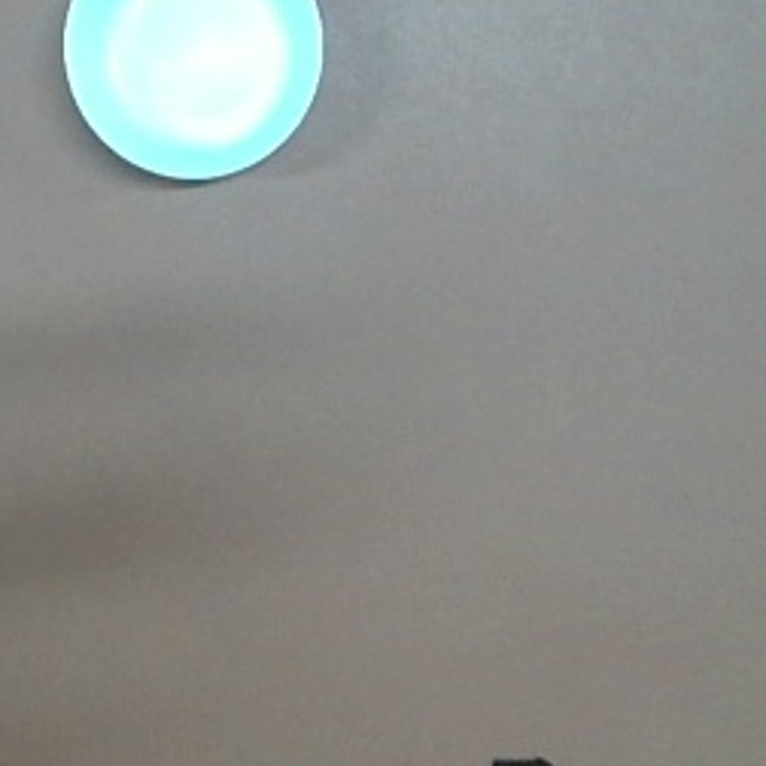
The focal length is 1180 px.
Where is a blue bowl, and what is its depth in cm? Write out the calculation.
Position in the image: (193, 44)
Edge pixels: (65, 48), (320, 48)
Apparent size = 320 - 65 = 255 px
Physical size ≈ 12.3 cm
Distance = focal length × physical size / apparent size = 1180 × 12.3 / 255 = 56.9 cm
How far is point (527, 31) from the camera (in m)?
0.582
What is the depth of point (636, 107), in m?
0.585
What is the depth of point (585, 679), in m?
0.637
